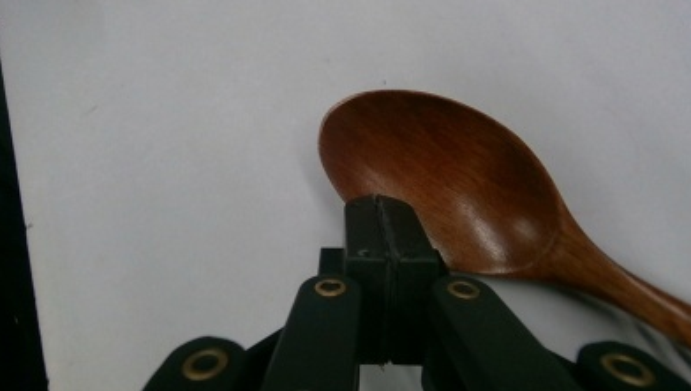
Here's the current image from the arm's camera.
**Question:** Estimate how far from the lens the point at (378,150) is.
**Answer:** Approximately 3.5 inches.

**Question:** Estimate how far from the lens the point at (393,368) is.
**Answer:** Approximately 3.5 inches.

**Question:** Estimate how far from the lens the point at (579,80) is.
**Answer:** Approximately 4.8 inches.

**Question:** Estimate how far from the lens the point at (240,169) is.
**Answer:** Approximately 4.9 inches.

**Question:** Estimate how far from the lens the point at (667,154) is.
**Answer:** Approximately 4.3 inches.

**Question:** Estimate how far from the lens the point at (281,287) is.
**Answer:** Approximately 4.3 inches.

